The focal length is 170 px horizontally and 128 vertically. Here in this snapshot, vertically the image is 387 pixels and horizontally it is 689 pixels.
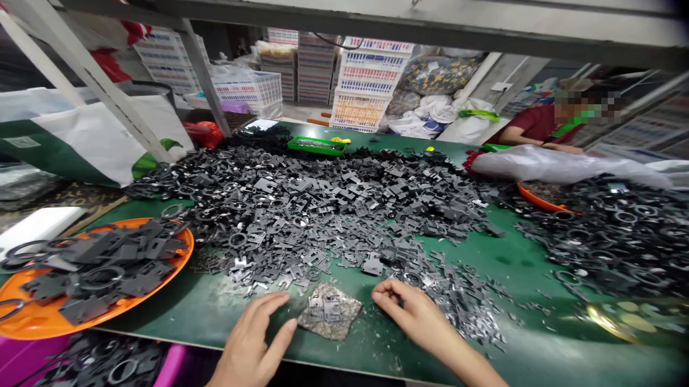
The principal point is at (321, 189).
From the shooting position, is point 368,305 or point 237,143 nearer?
point 368,305

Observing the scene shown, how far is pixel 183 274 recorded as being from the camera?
32.1 centimetres

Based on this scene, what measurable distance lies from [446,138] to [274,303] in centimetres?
254.4

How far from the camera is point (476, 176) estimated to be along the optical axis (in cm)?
70.6

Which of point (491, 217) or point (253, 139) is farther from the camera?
point (253, 139)

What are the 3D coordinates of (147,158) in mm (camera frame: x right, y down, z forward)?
(-498, -117, 487)

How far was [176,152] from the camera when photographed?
565mm

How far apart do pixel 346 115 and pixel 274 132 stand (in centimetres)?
138.2

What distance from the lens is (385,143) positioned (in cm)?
96.3

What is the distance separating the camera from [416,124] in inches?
81.40

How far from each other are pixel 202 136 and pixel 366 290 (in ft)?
2.749

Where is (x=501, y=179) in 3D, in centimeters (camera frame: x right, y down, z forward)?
(69.9, -5.2, 66.0)

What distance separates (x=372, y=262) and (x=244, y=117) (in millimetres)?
1222

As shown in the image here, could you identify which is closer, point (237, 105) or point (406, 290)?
point (406, 290)

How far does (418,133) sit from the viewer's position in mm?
2125

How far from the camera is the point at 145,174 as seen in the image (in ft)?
1.638

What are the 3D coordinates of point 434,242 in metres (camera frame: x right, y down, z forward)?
(0.292, 0.182, 0.437)

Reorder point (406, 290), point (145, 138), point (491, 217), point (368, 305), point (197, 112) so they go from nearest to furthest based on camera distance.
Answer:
point (406, 290) → point (368, 305) → point (145, 138) → point (491, 217) → point (197, 112)

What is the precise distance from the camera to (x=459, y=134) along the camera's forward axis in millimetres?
1857

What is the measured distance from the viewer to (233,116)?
106.6cm

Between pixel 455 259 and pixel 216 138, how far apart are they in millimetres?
948

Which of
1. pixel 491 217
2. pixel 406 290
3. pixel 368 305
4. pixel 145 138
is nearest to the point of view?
pixel 406 290

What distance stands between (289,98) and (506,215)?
489.5cm
